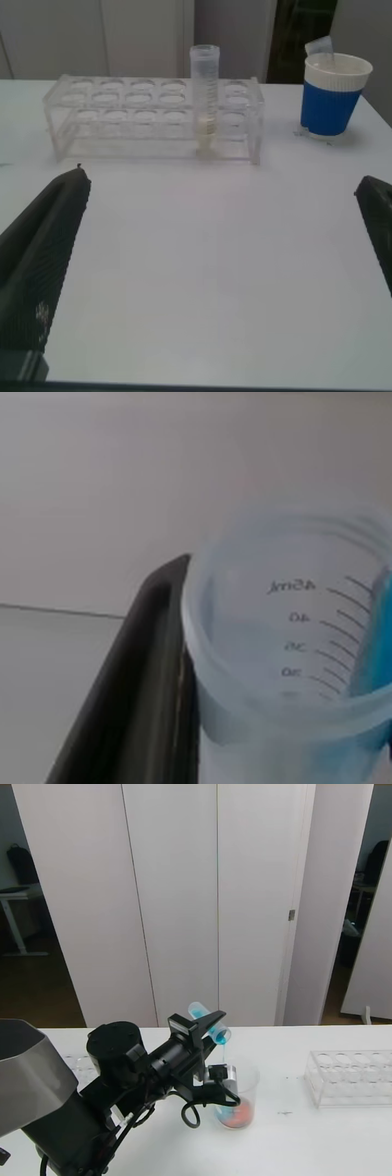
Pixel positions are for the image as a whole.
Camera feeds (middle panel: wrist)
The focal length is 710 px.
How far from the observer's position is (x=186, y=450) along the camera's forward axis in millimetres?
912

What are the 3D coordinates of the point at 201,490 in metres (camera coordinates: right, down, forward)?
(0.008, -0.129, 0.948)

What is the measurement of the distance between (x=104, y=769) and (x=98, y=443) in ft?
2.87

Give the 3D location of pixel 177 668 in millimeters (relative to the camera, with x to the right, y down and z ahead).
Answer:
(-2, 11, 96)

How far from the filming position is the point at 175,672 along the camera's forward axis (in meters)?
0.10

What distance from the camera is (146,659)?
0.10 meters

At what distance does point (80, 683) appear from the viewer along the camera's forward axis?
113.0 cm

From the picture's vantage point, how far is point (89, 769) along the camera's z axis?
82 mm

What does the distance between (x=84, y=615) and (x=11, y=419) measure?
338mm

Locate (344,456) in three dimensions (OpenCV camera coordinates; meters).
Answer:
(0.186, -0.162, 0.887)

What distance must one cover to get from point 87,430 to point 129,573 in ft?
0.77

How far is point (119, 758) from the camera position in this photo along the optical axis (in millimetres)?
83

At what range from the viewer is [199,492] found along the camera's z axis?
0.95m

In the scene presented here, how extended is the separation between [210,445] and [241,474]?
55mm

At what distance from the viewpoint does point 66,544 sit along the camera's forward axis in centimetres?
104.0

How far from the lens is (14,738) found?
3.744 feet
